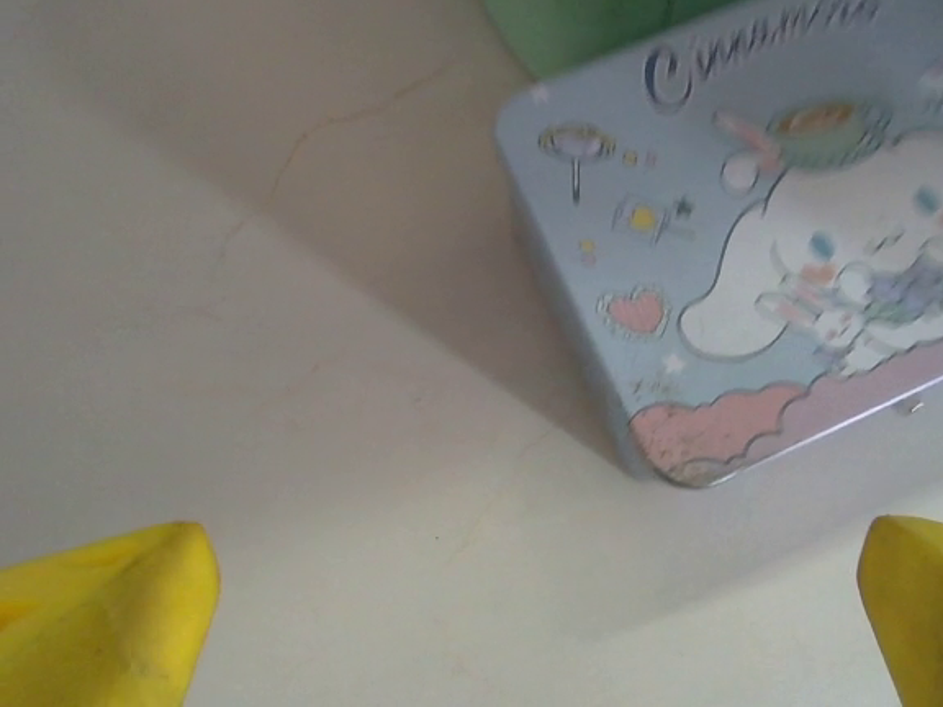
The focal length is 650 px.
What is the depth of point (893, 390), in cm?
17.0
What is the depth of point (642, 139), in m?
0.192
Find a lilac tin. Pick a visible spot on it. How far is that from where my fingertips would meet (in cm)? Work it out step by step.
Where the fingertips would meet: at (535, 552), depth ≈ 9.4 cm
Lilac tin: at (786, 233), depth ≈ 18.2 cm
Ahead = object depth − fingertip depth = 18.2 − 9.4 = 8.8 cm
Right of the fingertips ≈ 7.3 cm
Down from the fingertips ≈ -5.8 cm
Distance = √(ahead² + right² + down²) = √(8.8² + 7.3² + (-5.8)²) = 12.8 cm
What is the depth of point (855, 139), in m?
0.189
